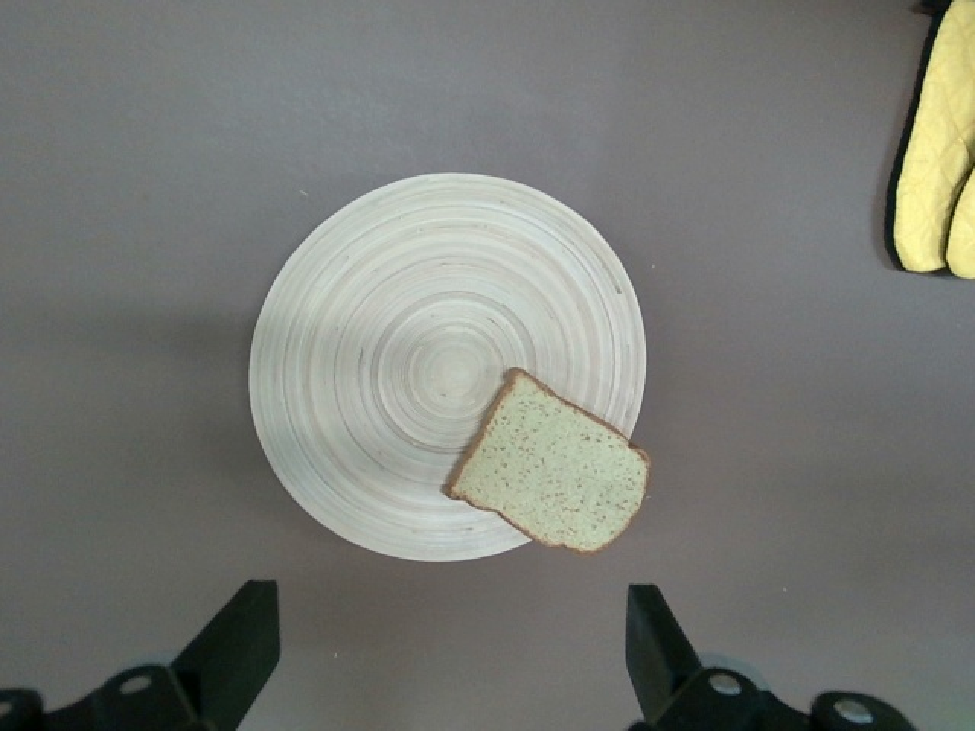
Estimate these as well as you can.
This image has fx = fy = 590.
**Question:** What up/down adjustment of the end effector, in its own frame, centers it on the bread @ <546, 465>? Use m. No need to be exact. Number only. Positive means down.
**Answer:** 0.04

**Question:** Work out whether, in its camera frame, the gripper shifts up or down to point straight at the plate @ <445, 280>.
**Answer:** up

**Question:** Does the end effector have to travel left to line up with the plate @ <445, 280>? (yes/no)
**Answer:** Yes

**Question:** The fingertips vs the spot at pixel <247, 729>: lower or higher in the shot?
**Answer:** Higher

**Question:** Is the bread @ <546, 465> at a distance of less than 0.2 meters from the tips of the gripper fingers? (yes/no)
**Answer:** No

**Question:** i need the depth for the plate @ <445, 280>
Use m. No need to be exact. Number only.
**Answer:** 0.45

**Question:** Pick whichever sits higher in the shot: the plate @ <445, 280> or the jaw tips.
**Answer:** The plate @ <445, 280>

